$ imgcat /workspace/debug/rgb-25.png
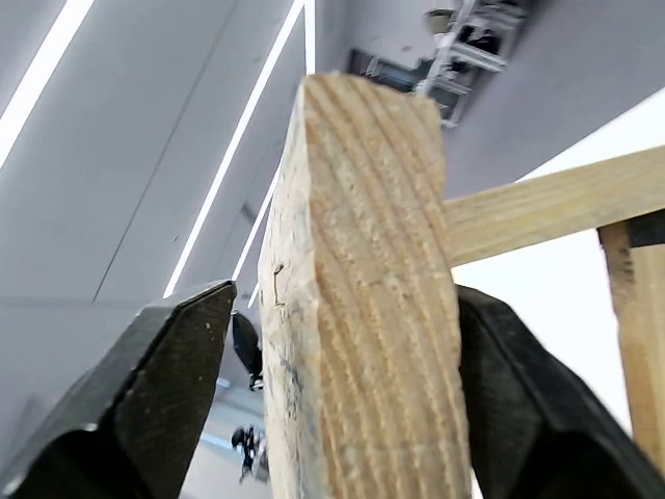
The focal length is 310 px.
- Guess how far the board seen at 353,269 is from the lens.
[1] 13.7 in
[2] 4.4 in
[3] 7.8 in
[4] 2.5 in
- 4
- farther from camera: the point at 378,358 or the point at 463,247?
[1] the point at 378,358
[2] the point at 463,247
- 2
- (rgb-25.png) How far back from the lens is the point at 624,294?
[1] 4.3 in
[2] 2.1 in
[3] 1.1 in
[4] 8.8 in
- 1
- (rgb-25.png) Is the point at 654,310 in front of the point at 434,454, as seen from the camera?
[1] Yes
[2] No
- 2
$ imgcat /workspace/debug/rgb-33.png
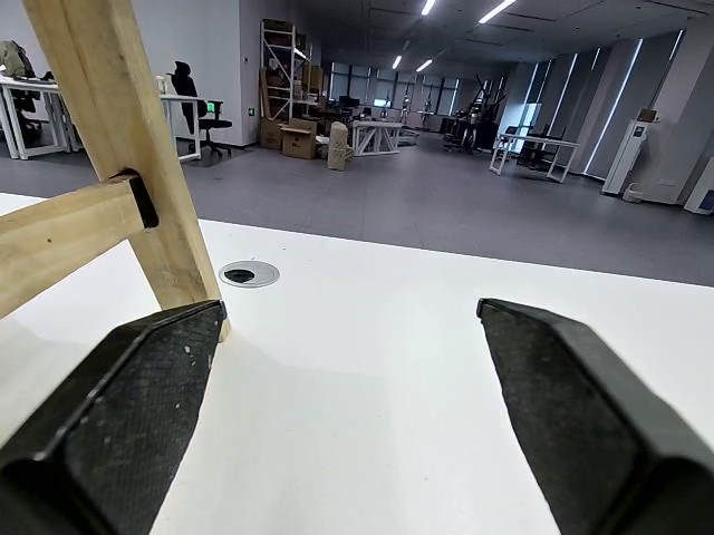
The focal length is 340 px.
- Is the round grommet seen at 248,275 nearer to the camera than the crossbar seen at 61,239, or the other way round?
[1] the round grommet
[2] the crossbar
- 2
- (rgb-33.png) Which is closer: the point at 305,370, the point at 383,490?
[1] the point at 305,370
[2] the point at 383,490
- 2
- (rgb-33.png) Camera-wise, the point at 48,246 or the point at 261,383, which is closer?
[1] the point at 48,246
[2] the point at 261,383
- 1
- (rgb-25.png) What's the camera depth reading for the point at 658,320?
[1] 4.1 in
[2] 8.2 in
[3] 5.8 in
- 1
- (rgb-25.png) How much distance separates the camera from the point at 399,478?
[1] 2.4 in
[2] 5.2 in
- 1
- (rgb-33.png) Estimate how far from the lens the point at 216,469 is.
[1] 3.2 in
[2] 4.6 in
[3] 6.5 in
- 3
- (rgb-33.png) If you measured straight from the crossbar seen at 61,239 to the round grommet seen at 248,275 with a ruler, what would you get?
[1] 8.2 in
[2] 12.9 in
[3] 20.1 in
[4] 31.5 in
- 1
